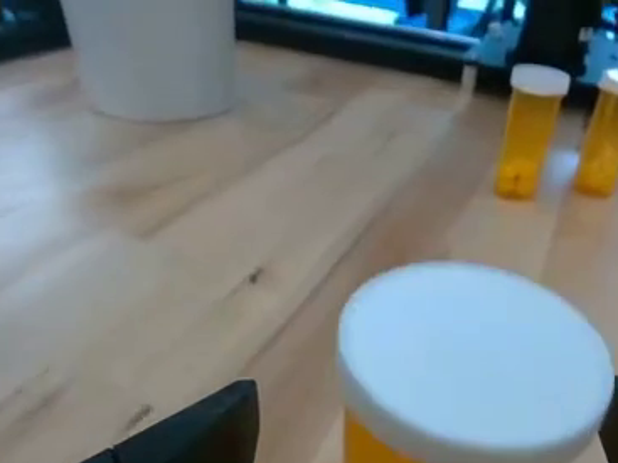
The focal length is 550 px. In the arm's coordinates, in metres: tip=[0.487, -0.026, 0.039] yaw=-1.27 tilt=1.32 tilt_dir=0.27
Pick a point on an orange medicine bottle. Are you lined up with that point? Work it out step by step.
Orange medicine bottle: pixel (470, 441)
Going straight down, the gripper lands at: (428, 403)
Error right in the picture ≈ 0.001 m
Error up in the picture ≈ -0.028 m
Picture right, in the arm's axes = (cos(yaw), sin(yaw)) = (cos(-1.27), sin(-1.27)) = (0.296, -0.955)
Picture up, in the arm's axes = (-sin(yaw), cos(yaw)) = (0.955, 0.296)
Move = error right × picture right + error up × picture up = 0.001 × (0.296, -0.955) + (-0.028) × (0.955, 0.296) = (-0.026, -0.009) m
New position = tip + move = (0.487, -0.026) + (-0.026, -0.009) = (0.461, -0.035) m
Distance to move = √((-0.026)² + (-0.009)²) = 0.028 m
Lined up (within 0.02 m)? 0.028 ≥ 0.02, so no
